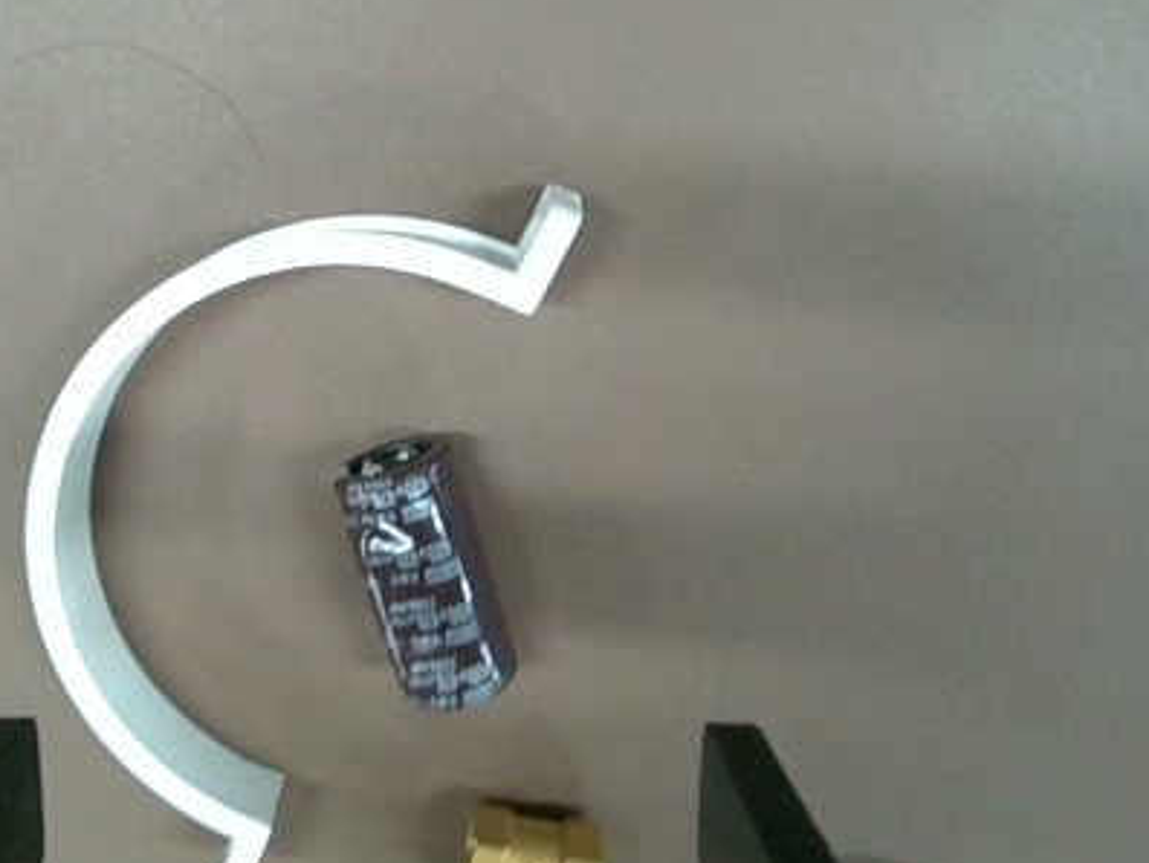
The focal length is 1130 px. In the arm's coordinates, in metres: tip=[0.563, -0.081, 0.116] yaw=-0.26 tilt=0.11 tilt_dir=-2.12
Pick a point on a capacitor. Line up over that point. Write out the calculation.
Capacitor: pixel (424, 571)
Where the gripper would land: (410, 545)
Offset right in the image ≈ 0.003 m
Offset up in the image ≈ -0.007 m
Image right, in the arm's axes = (cos(yaw), sin(yaw)) = (cos(-0.26), sin(-0.26)) = (0.966, -0.257)
Image up, in the arm's axes = (-sin(yaw), cos(yaw)) = (0.257, 0.966)
Move = offset right × image right + offset up × image up = 0.003 × (0.966, -0.257) + (-0.007) × (0.257, 0.966) = (0.001, -0.008) m
New position = tip + move = (0.563, -0.081) + (0.001, -0.008) = (0.564, -0.089) m
Distance to move = √(0.001² + (-0.008)²) = 0.008 m
Lined up before the move (within 0.02 m)? 0.008 < 0.02, so yes
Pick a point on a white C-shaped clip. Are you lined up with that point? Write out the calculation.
White C-shaped clip: pixel (65, 554)
Where the gripper would land: (410, 545)
Offset right in the image ≈ -0.086 m
Offset up in the image ≈ -0.007 m
Image right, in the arm's axes = (cos(yaw), sin(yaw)) = (cos(-0.26), sin(-0.26)) = (0.966, -0.257)
Image up, in the arm's axes = (-sin(yaw), cos(yaw)) = (0.257, 0.966)
Move = offset right × image right + offset up × image up = -0.086 × (0.966, -0.257) + (-0.007) × (0.257, 0.966) = (-0.085, 0.015) m
New position = tip + move = (0.563, -0.081) + (-0.085, 0.015) = (0.478, -0.066) m
Distance to move = √((-0.085)² + 0.015²) = 0.086 m
Lined up (within 0.02 m)? 0.086 ≥ 0.02, so no
